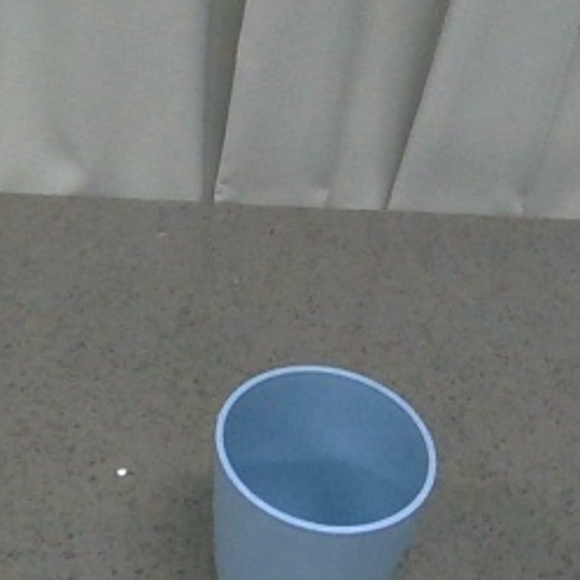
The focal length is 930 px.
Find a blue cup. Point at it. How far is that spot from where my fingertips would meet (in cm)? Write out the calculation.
Where the fingertips would meet: pixel (264, 402), depth: about 10.2 cm
Blue cup: pixel (324, 474), depth: about 38.8 cm
Forward = object depth - fingertip depth = 38.8 - 10.2 = 28.6 cm
Right of the fingertips: about 5.4 cm
Down from the fingertips: about 8.2 cm
Straight-line distance = sqrt(forward^2 + right^2 + down^2) = sqrt(28.6^2 + 5.4^2 + 8.2^2) = 30.2 cm
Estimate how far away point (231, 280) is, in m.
0.587
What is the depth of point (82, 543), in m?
0.414
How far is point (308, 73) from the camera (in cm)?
60.5
